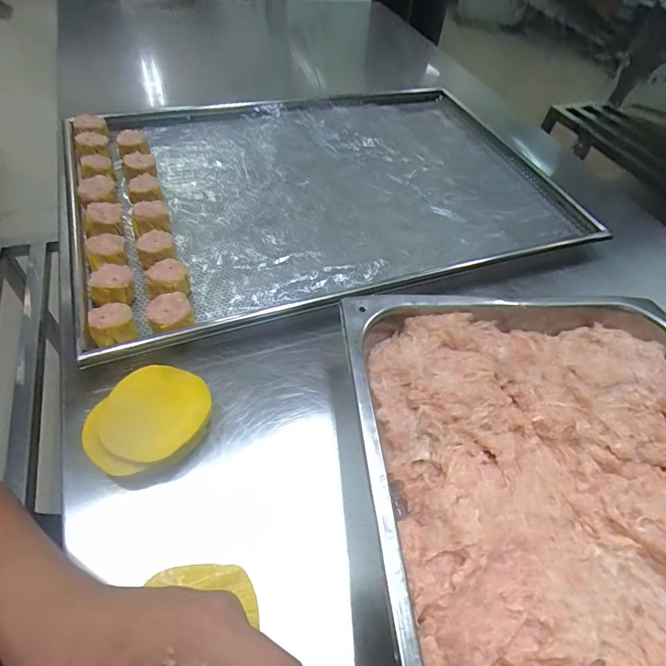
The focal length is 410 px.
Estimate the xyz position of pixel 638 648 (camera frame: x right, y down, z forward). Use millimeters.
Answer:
(179, 185, 243)

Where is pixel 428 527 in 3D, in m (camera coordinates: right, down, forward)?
(0.064, 0.131, 0.280)

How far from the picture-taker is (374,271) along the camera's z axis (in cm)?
45.8

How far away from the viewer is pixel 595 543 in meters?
0.280

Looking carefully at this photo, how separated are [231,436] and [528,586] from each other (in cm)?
23.4

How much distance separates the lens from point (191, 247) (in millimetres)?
474

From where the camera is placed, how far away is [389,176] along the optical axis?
0.609 meters

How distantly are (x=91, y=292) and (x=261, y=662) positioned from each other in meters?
0.336

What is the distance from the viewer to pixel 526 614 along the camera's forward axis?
0.253 meters

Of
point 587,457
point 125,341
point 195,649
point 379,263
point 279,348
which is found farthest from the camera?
point 379,263

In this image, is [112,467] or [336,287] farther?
[336,287]

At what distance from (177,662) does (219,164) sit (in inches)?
22.15

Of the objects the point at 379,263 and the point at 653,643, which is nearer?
the point at 653,643

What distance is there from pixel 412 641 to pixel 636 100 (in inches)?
75.84

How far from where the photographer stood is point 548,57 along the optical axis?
1412 mm

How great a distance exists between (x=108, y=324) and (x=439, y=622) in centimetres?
33.4

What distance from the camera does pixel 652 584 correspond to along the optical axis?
0.869 ft

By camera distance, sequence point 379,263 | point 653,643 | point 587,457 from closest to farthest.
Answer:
point 653,643 < point 587,457 < point 379,263

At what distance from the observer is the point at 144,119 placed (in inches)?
23.54

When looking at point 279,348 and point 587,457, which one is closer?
point 587,457

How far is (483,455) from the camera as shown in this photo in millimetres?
310

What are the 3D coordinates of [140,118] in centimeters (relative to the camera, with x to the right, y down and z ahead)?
(-27.7, -30.7, 59.5)

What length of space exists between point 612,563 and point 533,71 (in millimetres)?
1740
